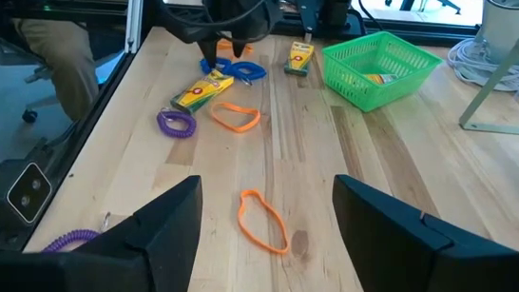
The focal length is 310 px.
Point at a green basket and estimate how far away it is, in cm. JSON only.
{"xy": [376, 53], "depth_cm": 53.0}
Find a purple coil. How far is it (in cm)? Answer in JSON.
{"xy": [81, 234], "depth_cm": 28.1}
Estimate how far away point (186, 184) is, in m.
0.10
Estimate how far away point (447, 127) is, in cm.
43.0
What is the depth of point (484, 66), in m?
0.51
